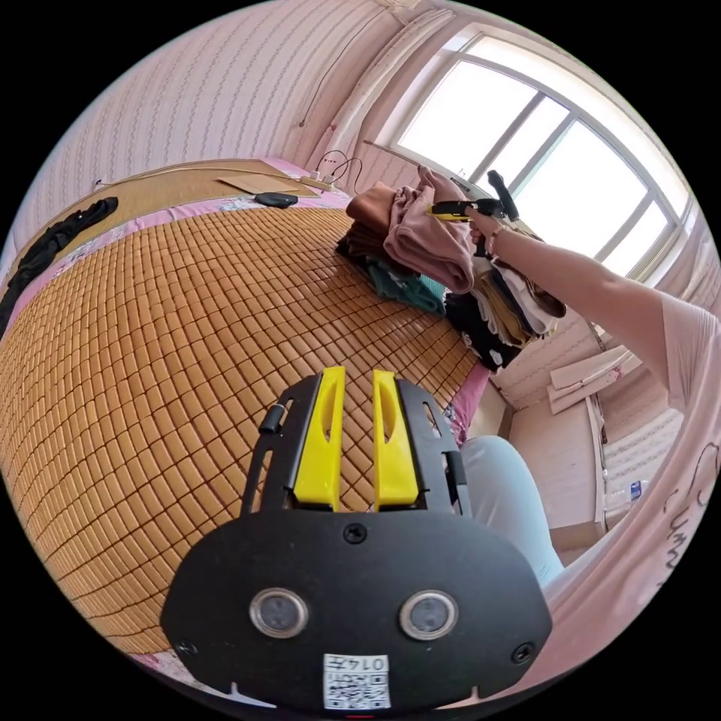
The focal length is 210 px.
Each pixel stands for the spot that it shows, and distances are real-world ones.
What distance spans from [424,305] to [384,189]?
0.36m

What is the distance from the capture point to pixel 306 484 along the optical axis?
0.06 m

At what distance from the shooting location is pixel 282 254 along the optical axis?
475 millimetres

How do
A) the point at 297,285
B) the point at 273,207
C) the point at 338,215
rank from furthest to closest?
the point at 338,215 → the point at 273,207 → the point at 297,285

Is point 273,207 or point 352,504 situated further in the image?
point 273,207

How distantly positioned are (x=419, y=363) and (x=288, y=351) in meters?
0.27

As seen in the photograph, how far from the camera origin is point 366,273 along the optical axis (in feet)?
1.87

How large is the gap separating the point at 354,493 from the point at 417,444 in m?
0.23

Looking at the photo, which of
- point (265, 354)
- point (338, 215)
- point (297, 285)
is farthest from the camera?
point (338, 215)

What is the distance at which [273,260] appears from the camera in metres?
0.45

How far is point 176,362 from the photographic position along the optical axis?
0.781 feet

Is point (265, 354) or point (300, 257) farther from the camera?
point (300, 257)

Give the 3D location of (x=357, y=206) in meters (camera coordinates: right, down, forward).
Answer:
(-0.015, -0.384, 0.422)

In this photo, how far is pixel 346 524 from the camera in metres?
0.05

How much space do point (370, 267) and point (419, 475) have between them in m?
0.56

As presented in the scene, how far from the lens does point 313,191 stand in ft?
2.89

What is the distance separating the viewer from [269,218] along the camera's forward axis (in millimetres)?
558

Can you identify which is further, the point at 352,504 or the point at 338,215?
the point at 338,215

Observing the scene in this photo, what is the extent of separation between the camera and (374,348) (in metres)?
0.42

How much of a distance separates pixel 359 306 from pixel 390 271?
14.2cm

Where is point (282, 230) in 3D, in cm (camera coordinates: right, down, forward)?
(-24.6, -41.5, 53.9)

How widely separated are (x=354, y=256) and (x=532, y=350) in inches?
68.77

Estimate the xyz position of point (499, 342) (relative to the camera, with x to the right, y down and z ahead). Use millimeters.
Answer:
(380, -69, 515)
